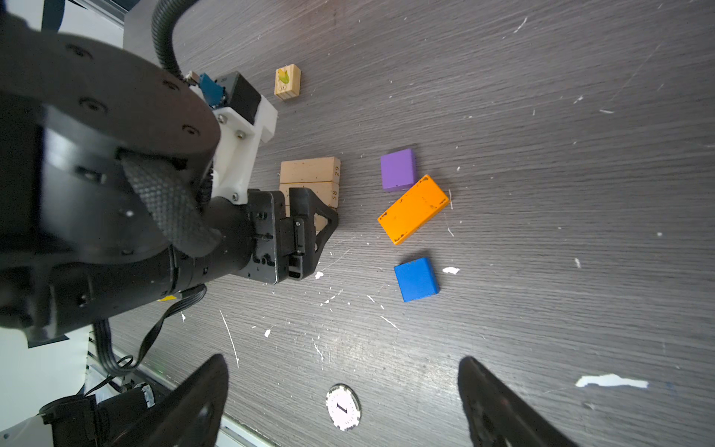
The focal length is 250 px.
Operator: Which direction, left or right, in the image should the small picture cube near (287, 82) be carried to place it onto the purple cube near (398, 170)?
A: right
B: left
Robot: A
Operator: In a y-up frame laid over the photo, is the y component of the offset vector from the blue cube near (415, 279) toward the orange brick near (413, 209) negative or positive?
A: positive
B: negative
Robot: A
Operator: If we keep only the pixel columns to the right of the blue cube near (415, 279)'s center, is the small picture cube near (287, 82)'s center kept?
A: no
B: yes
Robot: A
